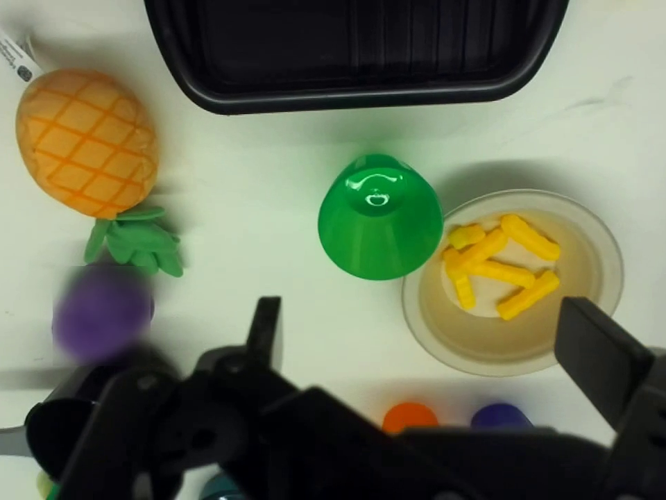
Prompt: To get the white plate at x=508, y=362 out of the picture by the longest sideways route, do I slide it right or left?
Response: left

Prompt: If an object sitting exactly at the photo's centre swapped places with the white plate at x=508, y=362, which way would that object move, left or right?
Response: right

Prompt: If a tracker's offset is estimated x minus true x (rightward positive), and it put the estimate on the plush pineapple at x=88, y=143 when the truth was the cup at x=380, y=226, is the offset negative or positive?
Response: negative

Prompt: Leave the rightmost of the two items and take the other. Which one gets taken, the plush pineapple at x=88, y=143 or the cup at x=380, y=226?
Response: the plush pineapple

